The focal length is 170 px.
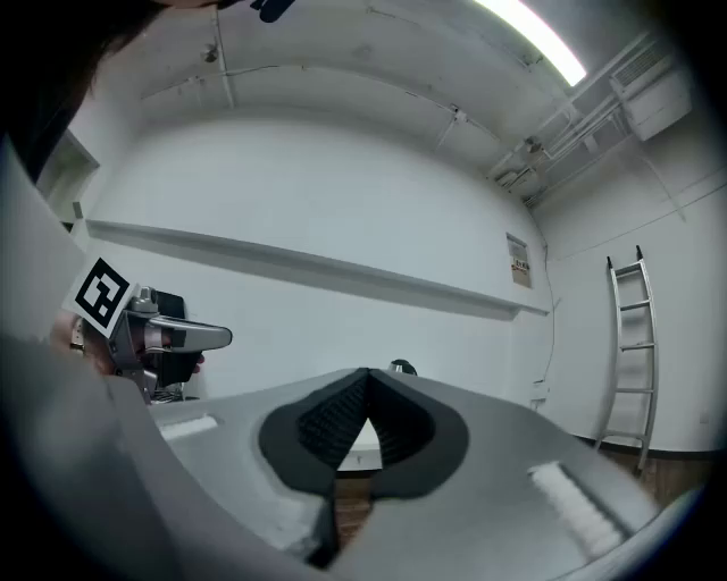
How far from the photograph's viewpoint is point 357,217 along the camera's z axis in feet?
3.224

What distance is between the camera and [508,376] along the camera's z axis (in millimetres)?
1194

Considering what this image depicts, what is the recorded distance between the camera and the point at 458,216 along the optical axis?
1.200m

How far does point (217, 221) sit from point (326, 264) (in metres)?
0.718

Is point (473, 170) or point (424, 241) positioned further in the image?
point (473, 170)

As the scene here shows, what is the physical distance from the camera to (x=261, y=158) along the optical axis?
3.052ft

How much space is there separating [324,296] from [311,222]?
435mm

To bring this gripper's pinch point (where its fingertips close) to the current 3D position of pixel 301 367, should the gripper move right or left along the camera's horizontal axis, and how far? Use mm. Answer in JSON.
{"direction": "left", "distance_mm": 361}

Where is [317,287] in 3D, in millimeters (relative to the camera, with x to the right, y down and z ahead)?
(-293, 5, 1005)

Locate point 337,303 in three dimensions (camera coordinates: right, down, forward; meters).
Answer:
(-0.170, 0.101, 1.014)

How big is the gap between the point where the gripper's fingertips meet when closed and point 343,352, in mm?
926

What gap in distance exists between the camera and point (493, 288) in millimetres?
1134

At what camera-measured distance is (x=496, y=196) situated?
1.449 metres

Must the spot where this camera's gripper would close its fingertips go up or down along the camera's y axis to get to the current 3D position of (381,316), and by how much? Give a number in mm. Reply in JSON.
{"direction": "down", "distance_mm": 130}

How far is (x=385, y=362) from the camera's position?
1.005 m

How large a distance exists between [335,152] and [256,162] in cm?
57.6

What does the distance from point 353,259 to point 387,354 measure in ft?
2.017

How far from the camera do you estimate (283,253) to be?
36.90 inches

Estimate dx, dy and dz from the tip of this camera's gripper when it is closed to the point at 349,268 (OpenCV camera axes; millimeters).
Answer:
(-95, -164, 911)

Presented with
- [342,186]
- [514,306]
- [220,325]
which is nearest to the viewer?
[220,325]

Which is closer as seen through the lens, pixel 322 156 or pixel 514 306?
pixel 322 156

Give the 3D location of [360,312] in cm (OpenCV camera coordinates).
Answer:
(-3.4, 15.8, 103.5)

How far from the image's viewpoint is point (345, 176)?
1.035 m

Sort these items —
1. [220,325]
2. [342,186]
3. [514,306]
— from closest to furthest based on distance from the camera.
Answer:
1. [220,325]
2. [342,186]
3. [514,306]

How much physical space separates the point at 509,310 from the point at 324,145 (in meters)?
2.147

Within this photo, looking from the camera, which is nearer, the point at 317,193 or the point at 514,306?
the point at 317,193

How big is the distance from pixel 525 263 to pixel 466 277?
3.221 ft
